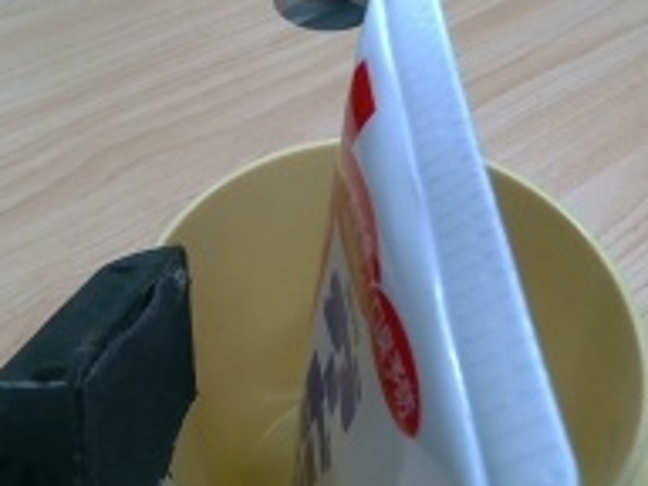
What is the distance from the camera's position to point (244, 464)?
19.5 cm

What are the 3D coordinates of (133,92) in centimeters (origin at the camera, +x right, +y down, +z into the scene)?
(-7.7, -6.1, 30.1)

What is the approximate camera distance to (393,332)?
0.205 ft

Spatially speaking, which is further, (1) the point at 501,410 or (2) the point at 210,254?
(2) the point at 210,254

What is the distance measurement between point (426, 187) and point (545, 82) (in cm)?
26.7

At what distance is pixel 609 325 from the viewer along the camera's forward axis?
0.417ft

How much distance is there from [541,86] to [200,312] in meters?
0.209

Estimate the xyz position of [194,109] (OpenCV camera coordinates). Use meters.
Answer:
(-0.051, -0.053, 0.295)

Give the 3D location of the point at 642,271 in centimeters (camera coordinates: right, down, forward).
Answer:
(11.1, 1.0, 24.9)

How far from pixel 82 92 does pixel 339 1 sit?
0.128 meters

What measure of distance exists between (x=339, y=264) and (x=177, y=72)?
0.838 ft

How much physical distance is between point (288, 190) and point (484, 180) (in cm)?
9.1

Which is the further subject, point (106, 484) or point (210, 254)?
point (210, 254)

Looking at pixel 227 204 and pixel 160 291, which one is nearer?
pixel 160 291

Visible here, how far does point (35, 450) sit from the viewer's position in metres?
0.069

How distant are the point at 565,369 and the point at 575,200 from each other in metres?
0.142

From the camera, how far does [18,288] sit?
0.244 m

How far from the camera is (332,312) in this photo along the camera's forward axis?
75 mm

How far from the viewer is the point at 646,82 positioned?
1.009 ft

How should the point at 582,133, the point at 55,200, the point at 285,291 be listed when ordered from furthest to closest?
the point at 582,133 → the point at 55,200 → the point at 285,291

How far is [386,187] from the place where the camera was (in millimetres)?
66

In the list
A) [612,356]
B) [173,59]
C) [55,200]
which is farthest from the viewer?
[173,59]

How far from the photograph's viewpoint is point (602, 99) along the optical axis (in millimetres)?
300
